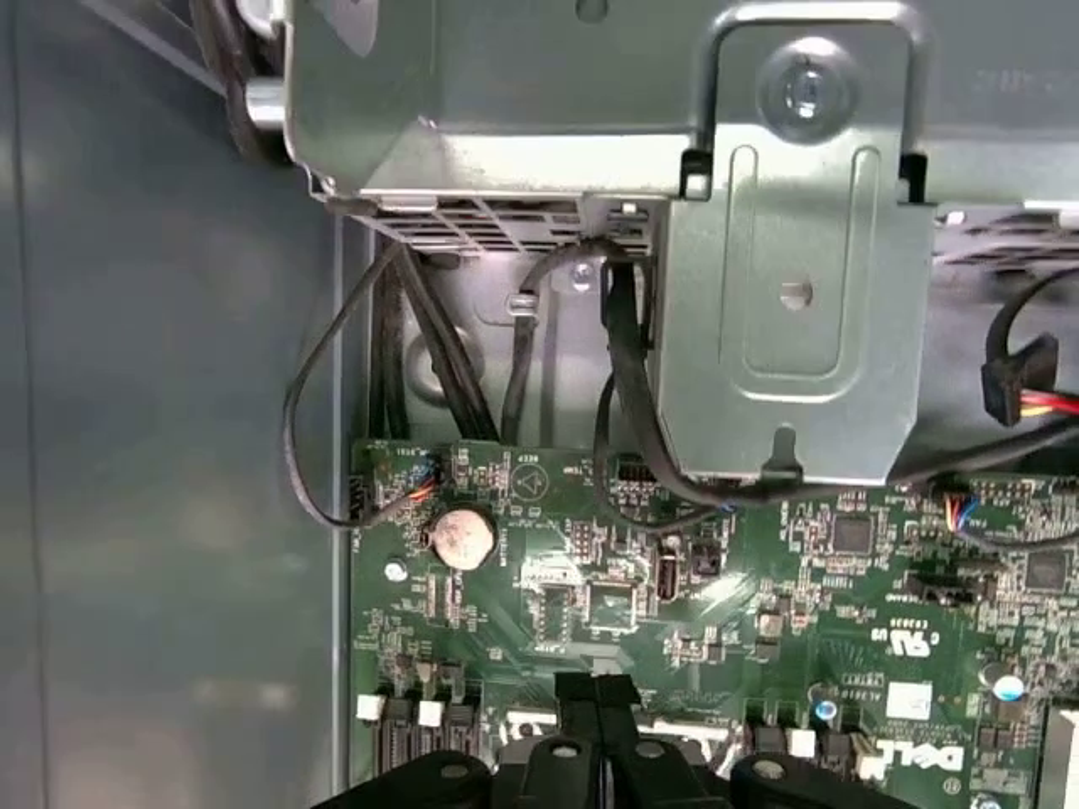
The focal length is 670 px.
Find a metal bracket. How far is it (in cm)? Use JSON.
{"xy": [796, 285], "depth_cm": 12.4}
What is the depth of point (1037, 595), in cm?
20.3
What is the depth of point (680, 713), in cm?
21.9
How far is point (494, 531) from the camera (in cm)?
21.6
